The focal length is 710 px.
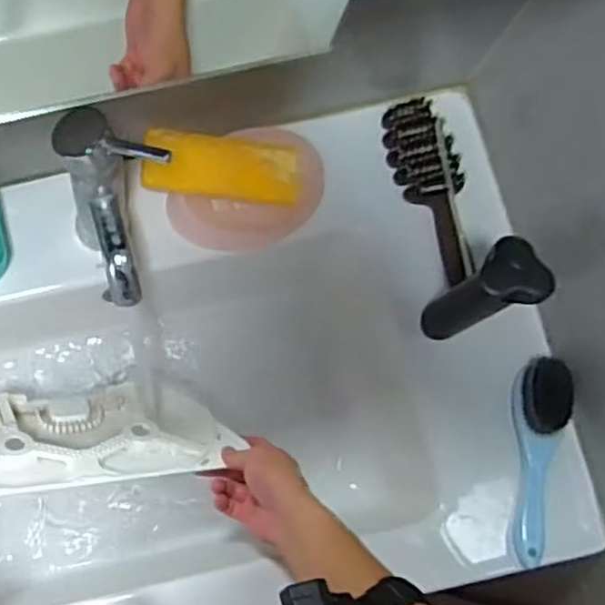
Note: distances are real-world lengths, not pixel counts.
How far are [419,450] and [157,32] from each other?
472 mm

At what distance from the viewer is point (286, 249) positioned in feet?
2.677

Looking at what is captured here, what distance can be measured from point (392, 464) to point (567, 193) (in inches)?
11.48

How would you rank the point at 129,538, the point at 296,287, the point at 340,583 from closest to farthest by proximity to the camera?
the point at 340,583 → the point at 129,538 → the point at 296,287

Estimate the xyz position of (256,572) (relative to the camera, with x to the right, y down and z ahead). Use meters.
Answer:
(-0.042, 0.251, 0.636)

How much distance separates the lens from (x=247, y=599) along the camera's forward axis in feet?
2.062

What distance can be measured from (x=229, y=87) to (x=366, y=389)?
1.104 feet

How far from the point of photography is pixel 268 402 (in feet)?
2.755

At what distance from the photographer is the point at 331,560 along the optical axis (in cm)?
54.2

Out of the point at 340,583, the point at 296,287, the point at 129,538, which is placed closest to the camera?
the point at 340,583

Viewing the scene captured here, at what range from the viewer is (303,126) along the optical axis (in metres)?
0.796

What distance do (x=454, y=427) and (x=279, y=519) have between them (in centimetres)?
21.7

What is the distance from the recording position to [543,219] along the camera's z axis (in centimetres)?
73.6

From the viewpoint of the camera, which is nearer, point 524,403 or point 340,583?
point 340,583

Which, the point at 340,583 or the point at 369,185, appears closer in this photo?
the point at 340,583

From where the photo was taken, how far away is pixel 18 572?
0.669m

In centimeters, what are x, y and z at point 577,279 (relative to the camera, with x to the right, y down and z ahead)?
(23.0, -1.2, 71.4)

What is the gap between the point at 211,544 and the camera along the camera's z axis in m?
0.740

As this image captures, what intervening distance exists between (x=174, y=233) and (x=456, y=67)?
323 millimetres

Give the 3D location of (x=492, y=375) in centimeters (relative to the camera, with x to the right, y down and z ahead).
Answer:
(17.4, 7.6, 74.2)

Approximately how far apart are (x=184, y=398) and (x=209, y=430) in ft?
0.182

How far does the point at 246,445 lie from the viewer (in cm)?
67.8

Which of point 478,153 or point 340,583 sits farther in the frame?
point 478,153
